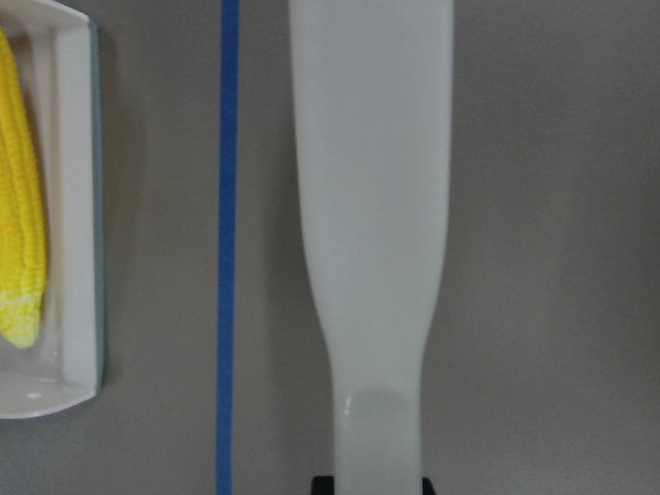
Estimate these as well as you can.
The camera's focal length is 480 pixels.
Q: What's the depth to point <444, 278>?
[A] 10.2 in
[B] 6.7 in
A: A
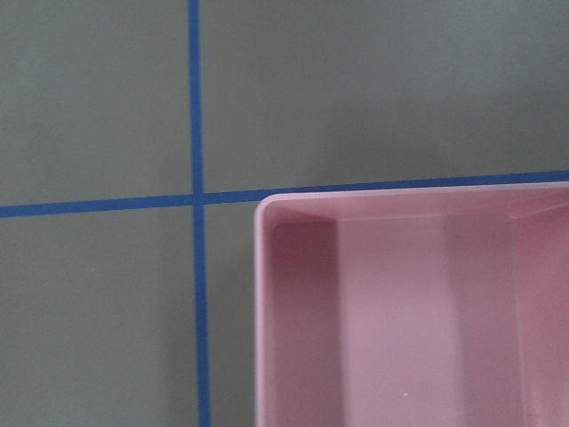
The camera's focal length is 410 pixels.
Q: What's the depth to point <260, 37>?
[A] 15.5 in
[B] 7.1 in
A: A
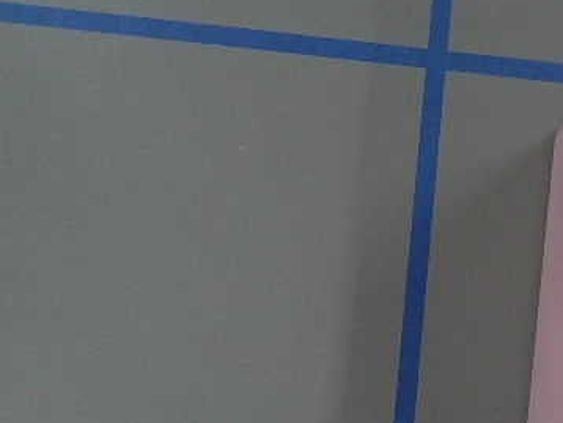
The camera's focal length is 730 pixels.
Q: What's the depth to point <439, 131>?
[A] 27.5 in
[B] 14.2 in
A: B
